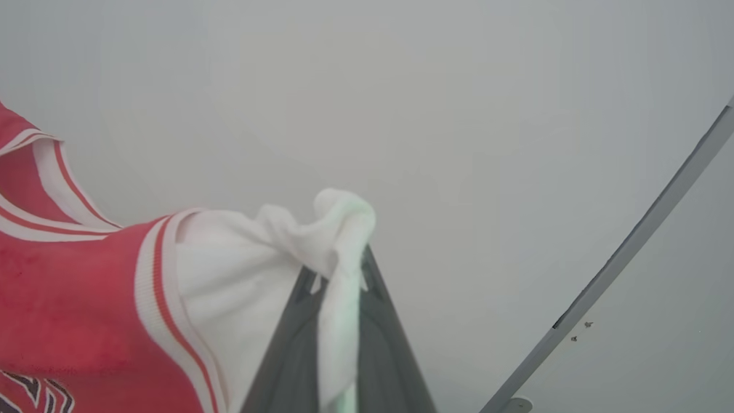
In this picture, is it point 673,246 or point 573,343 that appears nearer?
point 673,246

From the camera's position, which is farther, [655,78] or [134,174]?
[134,174]

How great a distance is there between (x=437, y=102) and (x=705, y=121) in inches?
11.81

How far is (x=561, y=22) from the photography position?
1.326 ft

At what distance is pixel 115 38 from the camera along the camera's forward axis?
1.505 feet

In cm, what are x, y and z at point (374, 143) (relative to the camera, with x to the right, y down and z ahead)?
(1.1, -8.5, 48.7)

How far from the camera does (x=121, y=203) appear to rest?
58.6 centimetres

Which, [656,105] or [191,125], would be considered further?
[191,125]

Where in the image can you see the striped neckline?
[14,192]

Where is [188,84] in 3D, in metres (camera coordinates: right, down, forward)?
(-0.250, -0.171, 0.477)

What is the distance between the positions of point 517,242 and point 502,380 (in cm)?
27.7

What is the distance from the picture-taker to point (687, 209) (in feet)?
1.605

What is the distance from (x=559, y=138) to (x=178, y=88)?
50.9cm

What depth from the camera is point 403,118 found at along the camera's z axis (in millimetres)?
468

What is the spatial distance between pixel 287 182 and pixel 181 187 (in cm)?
18.2

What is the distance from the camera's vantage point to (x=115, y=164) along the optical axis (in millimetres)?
550

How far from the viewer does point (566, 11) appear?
1.309ft

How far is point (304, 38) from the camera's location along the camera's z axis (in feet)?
1.436
